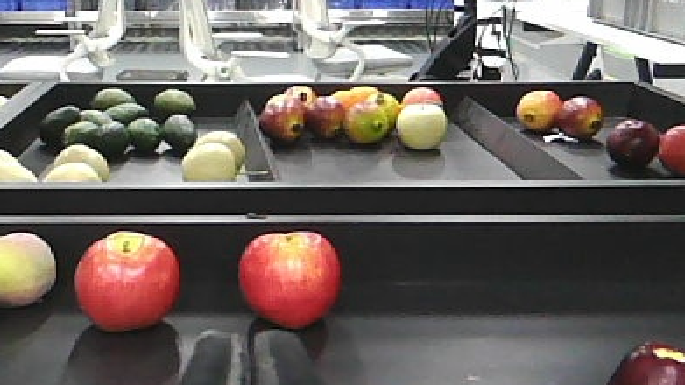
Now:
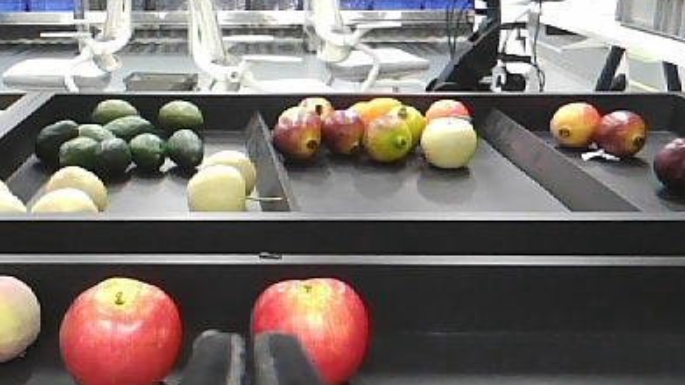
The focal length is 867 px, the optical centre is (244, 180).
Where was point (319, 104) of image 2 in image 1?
[303, 91]
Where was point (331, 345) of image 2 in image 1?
[308, 286]
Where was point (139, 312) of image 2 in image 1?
[143, 258]
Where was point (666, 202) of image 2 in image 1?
[615, 176]
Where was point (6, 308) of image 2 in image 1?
[26, 259]
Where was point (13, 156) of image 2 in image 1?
[20, 138]
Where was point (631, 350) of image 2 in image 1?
[570, 295]
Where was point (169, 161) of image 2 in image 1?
[164, 144]
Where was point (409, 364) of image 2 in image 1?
[377, 307]
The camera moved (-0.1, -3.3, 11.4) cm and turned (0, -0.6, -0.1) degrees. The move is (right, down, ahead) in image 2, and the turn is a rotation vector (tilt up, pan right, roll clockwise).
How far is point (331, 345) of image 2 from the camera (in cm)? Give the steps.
In image 1: (308, 286)
Lens distortion: small
Corrected for the turn = (308, 286) rotated by (0, 0.6, 0.1) degrees = (317, 286)
Shift in y = 286 - 345 = -59 px
Pixels from centre = 286 - 180 = 106 px
Depth = (focal length * move down - pixels from centre * move ahead) / shift = (867 * (-3.3) - 106 * 11.4) / (-59) = (-2861.1 - 1208.4) / (-59) = -4069.5 / (-59) = 69.0 cm
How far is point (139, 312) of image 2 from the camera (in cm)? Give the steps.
In image 1: (143, 258)
Lens distortion: small
Corrected for the turn = (143, 258) rotated by (0, 0.6, 0.1) degrees = (152, 258)
Shift in y = 258 - 312 = -54 px
Pixels from centre = 258 - 180 = 78 px
Depth = (focal length * move down - pixels from centre * move ahead) / shift = (867 * (-3.3) - 78 * 11.4) / (-54) = (-2861.1 - 889.2) / (-54) = -3750.3 / (-54) = 69.5 cm
